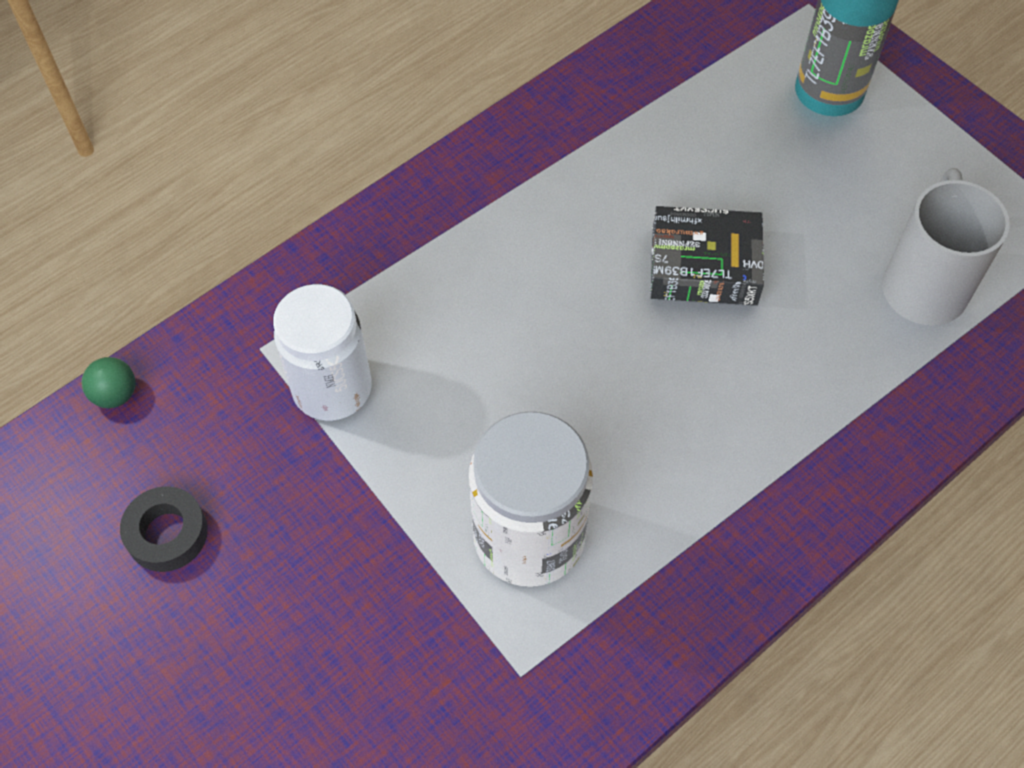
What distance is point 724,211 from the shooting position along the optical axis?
104.7cm

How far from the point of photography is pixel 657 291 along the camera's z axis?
1.032m

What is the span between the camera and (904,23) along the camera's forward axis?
7.899 ft

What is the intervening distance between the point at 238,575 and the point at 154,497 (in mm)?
85

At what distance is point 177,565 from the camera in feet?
3.046

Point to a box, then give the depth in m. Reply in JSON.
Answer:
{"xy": [707, 255], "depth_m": 1.026}

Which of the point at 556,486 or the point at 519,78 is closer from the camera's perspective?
the point at 556,486

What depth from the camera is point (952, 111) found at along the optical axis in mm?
1140

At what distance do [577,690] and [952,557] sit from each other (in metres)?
1.172

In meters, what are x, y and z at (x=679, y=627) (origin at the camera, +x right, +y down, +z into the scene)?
(0.119, 0.173, 0.911)

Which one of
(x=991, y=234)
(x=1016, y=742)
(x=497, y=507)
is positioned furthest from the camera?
(x=1016, y=742)

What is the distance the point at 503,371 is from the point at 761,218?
0.807ft

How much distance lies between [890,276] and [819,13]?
22.8 centimetres

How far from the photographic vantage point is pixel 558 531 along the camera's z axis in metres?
0.839

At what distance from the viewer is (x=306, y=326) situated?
90.7 cm

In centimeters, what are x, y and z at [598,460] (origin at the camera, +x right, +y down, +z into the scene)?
(6.6, 5.8, 97.3)

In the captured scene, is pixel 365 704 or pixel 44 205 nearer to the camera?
pixel 365 704

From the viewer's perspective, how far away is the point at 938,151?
111.6cm
